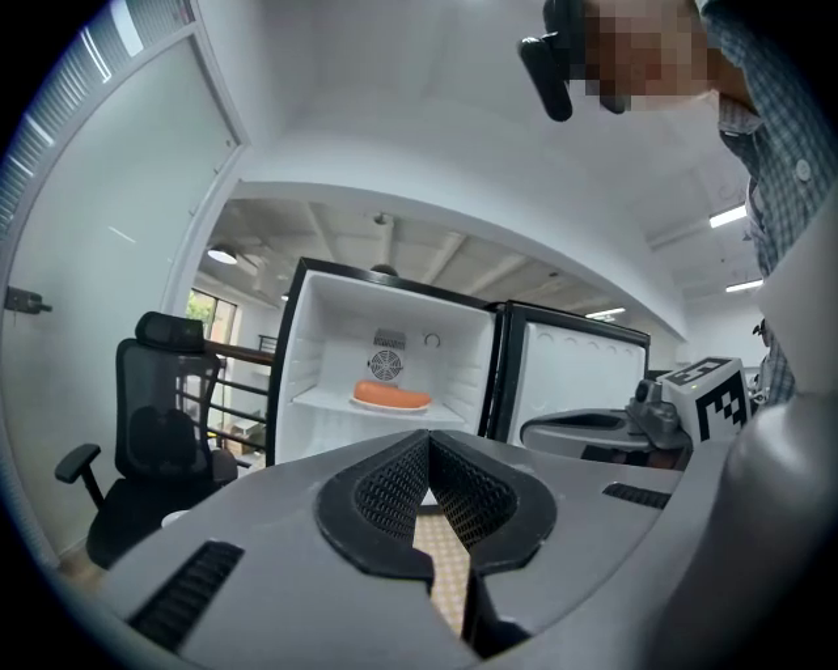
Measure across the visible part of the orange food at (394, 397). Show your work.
Actual size ≈ 15.9 cm
Endpoints: (354, 389), (427, 404)
Apparent size = √((427 − 354)² + (404 − 389)²) = 75 px
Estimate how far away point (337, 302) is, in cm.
44.8
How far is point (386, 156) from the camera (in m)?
1.193
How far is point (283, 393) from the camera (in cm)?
29.1
